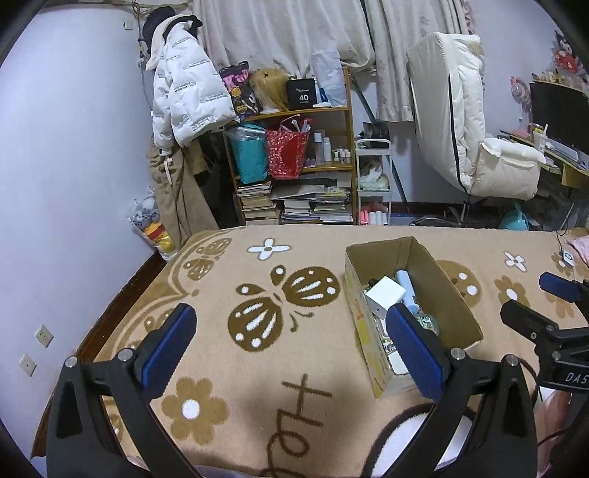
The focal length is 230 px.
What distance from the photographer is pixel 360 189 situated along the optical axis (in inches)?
46.44

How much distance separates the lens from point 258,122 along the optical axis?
1104 millimetres

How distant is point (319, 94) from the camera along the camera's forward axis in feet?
3.300

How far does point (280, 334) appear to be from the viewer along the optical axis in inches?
15.17

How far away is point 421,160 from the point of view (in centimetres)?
128.1

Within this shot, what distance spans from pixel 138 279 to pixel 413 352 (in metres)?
1.497

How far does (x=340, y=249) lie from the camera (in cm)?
56.7

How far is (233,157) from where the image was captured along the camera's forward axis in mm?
1181

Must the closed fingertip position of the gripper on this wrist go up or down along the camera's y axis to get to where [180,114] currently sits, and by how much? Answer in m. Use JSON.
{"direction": "up", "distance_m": 0.559}

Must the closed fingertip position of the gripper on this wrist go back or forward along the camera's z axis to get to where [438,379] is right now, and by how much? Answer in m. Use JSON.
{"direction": "back", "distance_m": 0.076}

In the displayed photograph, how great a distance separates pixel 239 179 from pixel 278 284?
3.009ft

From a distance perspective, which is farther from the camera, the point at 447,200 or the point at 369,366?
the point at 447,200

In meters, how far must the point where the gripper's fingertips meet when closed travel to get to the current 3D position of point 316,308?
0.315

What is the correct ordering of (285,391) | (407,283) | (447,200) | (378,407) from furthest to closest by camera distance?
(447,200)
(407,283)
(285,391)
(378,407)

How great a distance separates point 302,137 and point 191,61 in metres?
0.666

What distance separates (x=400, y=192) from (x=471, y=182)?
2.442 ft

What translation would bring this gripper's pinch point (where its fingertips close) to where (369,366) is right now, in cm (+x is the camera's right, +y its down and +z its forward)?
(11.9, 15.7, 16.1)

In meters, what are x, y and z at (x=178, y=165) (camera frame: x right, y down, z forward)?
(-0.608, -0.405, 1.069)

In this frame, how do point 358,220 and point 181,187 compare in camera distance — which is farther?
point 358,220

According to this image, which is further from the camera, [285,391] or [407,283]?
[407,283]

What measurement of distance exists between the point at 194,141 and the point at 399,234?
3.714ft

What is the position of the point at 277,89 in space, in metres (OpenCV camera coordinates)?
(-0.072, -0.800, 1.011)

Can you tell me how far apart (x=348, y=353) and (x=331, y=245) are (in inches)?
12.03

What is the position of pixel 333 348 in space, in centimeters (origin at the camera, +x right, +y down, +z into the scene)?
(7.1, 18.1, 34.7)

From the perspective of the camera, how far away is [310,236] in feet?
2.095

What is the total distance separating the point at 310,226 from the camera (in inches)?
27.02

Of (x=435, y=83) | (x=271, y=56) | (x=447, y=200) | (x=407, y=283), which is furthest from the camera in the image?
(x=447, y=200)
